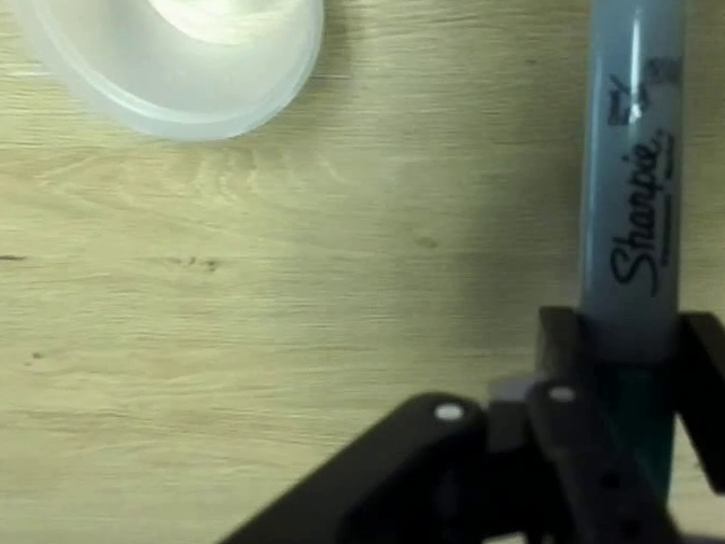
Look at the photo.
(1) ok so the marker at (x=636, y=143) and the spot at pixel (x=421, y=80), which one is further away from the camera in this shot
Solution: the spot at pixel (x=421, y=80)
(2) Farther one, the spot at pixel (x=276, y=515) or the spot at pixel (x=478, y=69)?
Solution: the spot at pixel (x=478, y=69)
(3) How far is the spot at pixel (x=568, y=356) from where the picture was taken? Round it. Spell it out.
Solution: fourteen centimetres
